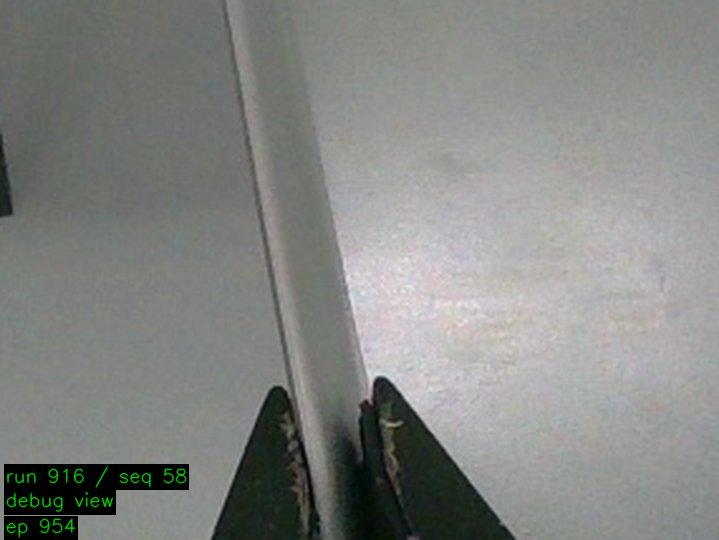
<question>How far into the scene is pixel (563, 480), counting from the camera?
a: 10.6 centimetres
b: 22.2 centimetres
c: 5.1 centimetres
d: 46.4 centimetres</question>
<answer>a</answer>
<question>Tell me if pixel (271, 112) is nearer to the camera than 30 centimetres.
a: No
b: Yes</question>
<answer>b</answer>
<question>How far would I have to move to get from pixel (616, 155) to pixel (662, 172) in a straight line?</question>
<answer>0.5 centimetres</answer>
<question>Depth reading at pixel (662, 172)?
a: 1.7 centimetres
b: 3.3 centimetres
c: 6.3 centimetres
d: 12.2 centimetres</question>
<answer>d</answer>
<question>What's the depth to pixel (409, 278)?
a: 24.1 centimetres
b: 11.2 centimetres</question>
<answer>b</answer>
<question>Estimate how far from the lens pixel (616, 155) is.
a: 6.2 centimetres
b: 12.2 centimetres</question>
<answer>b</answer>
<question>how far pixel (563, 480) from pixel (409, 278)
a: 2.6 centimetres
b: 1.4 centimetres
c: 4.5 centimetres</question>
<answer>a</answer>
